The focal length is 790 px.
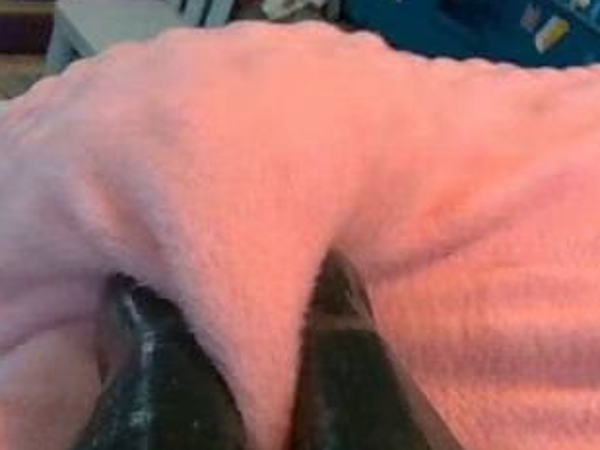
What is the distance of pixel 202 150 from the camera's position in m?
0.080

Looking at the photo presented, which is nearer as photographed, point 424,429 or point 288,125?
point 424,429

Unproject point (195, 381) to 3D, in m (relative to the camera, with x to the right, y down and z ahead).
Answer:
(-0.009, 0.013, 0.064)

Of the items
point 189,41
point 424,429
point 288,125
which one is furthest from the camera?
point 189,41

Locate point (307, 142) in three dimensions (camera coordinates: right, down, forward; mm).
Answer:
(1, -9, 88)

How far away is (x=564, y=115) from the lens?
141 mm

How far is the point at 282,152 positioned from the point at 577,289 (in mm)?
46

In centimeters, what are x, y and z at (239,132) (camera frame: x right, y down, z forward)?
(-0.6, -1.0, 8.2)

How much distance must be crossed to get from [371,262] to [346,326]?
0.101 feet

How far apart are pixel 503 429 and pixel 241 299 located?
0.133 feet

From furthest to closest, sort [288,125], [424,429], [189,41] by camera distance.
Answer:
[189,41], [288,125], [424,429]

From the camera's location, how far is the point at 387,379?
0.067 metres

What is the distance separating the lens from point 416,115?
11.4cm

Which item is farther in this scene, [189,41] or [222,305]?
[189,41]

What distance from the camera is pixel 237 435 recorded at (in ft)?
0.204

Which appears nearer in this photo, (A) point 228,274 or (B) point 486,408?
(A) point 228,274

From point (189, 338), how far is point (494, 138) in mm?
74

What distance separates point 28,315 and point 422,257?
5.5cm

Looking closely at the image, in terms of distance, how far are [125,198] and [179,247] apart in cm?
1.2

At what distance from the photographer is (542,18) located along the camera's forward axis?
105.8cm

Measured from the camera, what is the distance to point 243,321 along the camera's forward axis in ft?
0.223

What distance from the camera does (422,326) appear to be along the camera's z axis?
103mm

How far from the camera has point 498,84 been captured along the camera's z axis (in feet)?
0.486
